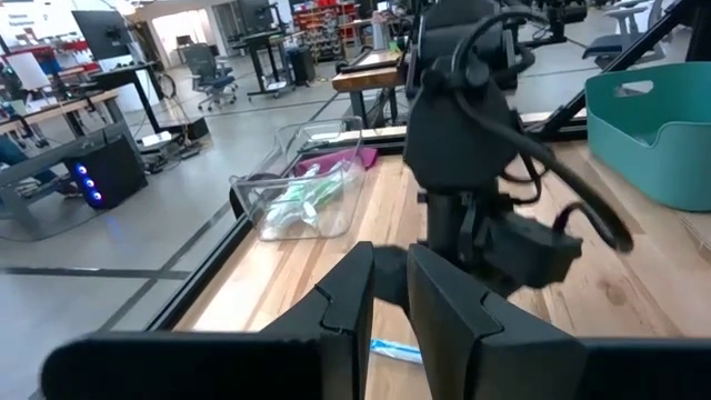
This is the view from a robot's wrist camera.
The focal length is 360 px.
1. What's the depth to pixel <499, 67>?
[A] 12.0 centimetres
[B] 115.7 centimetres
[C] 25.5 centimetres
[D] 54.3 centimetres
[C]
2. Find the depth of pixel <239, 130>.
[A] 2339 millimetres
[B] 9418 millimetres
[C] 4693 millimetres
[C]
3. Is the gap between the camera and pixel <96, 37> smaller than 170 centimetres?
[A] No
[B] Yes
[A]
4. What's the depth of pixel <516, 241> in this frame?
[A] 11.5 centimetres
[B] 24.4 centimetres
[B]
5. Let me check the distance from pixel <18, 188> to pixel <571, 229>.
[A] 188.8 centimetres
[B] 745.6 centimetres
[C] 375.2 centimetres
[C]
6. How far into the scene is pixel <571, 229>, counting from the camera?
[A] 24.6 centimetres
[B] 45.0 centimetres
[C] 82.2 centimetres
[B]
